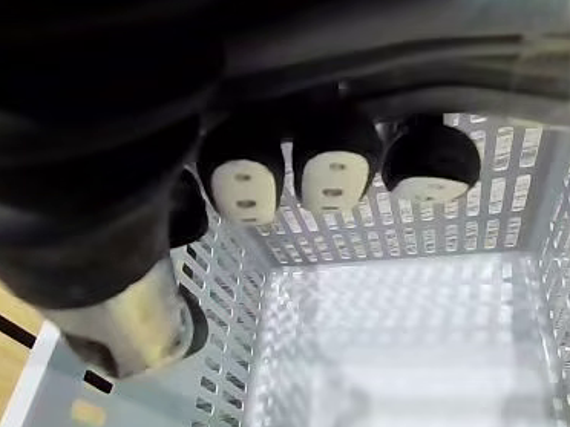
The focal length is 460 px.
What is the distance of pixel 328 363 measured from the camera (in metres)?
0.368

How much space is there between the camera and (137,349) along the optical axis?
8.7cm

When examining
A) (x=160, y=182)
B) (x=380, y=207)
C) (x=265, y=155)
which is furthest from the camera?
(x=380, y=207)

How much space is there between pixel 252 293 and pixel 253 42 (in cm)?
32.1

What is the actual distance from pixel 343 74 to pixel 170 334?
0.194 feet

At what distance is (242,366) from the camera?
0.354 metres

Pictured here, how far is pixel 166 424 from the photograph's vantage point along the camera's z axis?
0.255 m

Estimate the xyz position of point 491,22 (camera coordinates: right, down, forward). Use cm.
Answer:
(2.8, -2.6, 6.6)

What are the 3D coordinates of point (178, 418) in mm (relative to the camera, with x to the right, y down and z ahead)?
(-63, 122, 266)

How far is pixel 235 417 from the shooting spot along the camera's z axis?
33.2cm

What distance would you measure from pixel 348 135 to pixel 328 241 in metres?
0.278

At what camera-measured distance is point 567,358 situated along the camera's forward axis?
0.919 ft

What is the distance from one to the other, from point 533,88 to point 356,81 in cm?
2.6

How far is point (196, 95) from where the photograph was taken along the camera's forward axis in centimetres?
6.1

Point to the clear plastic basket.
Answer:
[409, 211]

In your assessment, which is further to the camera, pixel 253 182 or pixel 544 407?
pixel 544 407

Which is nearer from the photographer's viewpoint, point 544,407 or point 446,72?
point 446,72

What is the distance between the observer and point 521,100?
0.076 m
